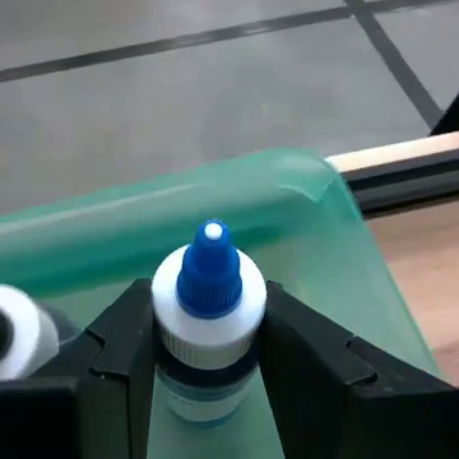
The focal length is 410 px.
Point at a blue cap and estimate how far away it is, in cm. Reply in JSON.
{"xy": [208, 282], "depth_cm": 8.2}
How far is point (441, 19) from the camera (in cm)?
142.9
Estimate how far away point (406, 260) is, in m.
0.203
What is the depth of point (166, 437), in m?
0.170
